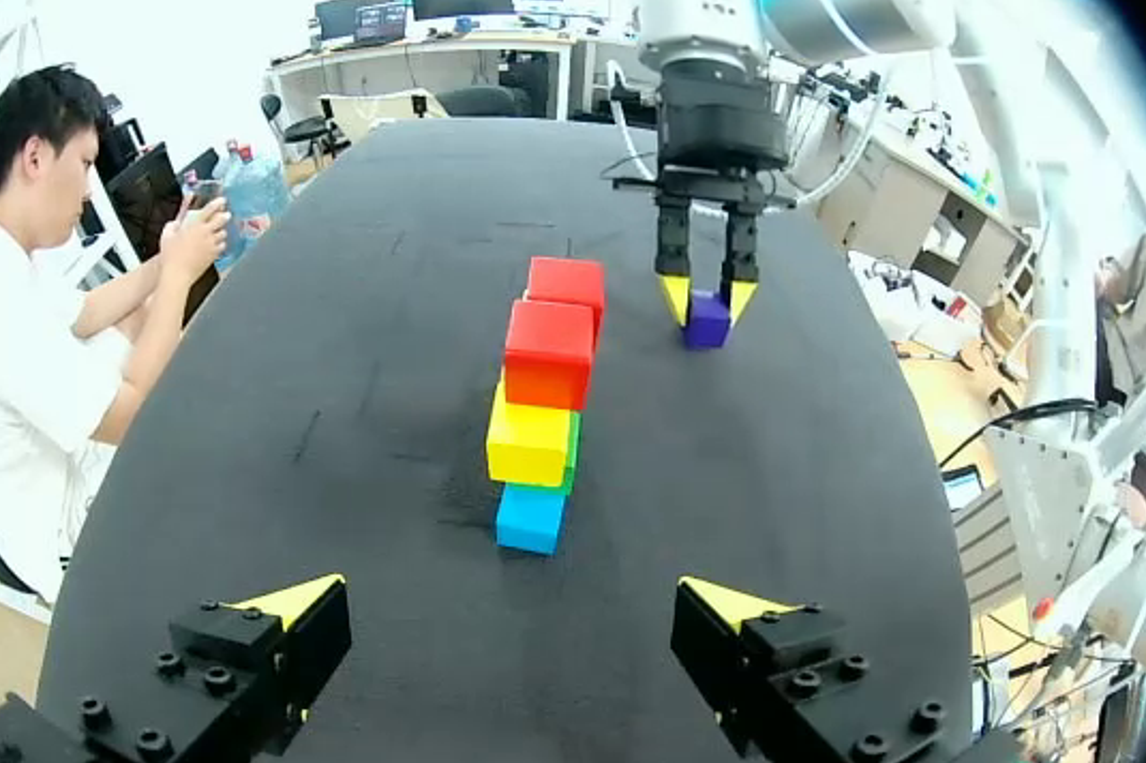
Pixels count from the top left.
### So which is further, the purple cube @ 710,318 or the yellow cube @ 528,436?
The purple cube.

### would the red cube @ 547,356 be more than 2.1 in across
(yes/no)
No.

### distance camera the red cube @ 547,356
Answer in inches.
About 6.2 in.

